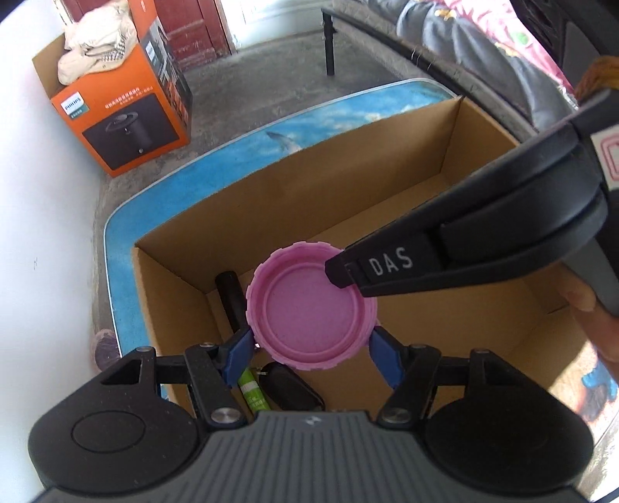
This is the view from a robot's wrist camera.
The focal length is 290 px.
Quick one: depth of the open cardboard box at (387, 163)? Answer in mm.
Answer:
250 millimeters.
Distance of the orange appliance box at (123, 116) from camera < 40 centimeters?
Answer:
no
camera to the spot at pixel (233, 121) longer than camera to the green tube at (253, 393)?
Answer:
yes
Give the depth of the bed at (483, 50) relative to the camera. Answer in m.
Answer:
Around 0.368 meters.
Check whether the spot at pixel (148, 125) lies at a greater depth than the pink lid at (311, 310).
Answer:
yes
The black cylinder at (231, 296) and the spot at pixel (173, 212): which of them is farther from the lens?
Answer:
Looks like the spot at pixel (173, 212).
